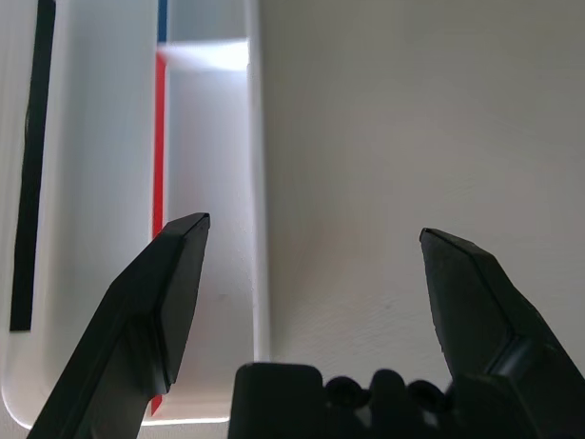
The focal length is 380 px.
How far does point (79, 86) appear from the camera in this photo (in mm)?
159

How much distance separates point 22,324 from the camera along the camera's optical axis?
13.6 cm

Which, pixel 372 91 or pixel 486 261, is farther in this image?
pixel 372 91

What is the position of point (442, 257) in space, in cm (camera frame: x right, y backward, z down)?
(4.3, -10.6, 1.1)

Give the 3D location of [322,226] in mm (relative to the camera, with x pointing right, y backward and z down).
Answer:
(12, -144, 3)

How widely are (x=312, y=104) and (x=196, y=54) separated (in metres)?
0.051

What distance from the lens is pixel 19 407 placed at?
13.4 cm

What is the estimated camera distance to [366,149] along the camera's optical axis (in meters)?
0.148

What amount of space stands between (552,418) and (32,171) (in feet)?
0.574

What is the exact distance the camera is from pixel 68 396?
6.0 cm

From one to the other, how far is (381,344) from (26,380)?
0.426ft

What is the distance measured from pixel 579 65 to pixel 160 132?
0.175 metres

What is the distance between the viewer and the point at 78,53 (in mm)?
163

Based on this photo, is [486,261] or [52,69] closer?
[486,261]

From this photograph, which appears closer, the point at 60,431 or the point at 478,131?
the point at 60,431

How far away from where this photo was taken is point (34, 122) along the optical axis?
147 millimetres

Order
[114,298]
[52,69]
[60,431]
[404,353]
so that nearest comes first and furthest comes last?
[60,431] → [114,298] → [404,353] → [52,69]

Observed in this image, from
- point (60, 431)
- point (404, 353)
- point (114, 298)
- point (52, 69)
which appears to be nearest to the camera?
point (60, 431)

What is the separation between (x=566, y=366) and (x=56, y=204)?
16.9 cm

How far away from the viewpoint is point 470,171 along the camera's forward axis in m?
0.144

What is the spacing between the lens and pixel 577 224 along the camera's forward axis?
143 millimetres

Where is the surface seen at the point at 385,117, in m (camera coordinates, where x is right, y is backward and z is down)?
(0.037, -0.150, -0.041)

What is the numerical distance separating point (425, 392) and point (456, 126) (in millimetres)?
116
